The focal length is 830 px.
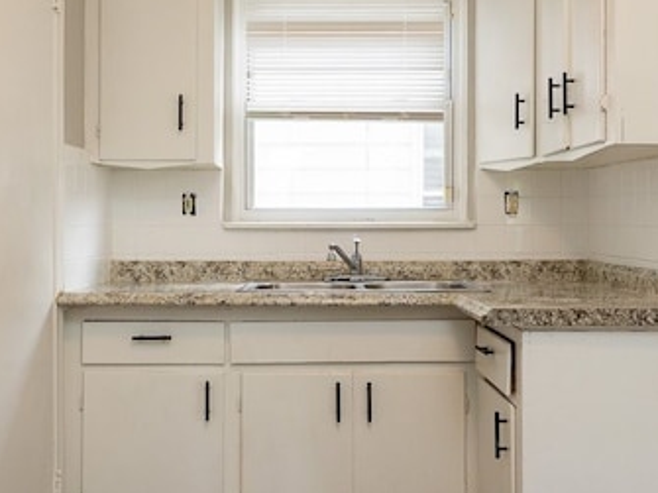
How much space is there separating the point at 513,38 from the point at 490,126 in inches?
14.6

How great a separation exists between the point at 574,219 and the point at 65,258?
199cm

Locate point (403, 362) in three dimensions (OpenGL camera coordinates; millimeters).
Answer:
(243, -377, -2734)

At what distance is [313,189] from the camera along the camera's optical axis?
11.3ft

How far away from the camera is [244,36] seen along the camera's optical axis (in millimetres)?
3366

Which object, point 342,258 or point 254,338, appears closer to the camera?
point 254,338

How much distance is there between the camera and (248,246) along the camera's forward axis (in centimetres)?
335

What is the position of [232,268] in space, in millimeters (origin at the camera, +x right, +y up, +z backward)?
(-389, -86, -3335)

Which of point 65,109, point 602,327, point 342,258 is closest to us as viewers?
point 602,327

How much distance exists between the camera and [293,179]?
11.3 feet

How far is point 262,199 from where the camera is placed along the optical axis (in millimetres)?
3430

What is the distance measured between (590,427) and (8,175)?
5.52 ft

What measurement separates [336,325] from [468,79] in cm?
127

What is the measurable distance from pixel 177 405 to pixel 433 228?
1273 millimetres

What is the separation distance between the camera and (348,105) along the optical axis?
3404 millimetres

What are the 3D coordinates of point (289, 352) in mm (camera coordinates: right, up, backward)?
(-130, -346, -2729)

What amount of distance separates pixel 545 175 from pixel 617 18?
4.16 feet

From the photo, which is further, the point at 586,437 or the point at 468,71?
the point at 468,71

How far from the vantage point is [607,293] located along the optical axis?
9.04ft

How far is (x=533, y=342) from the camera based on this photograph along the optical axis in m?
2.18

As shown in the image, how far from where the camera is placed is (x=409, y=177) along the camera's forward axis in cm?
345

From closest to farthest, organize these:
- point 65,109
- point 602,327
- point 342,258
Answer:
point 602,327
point 65,109
point 342,258

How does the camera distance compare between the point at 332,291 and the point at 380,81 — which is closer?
the point at 332,291
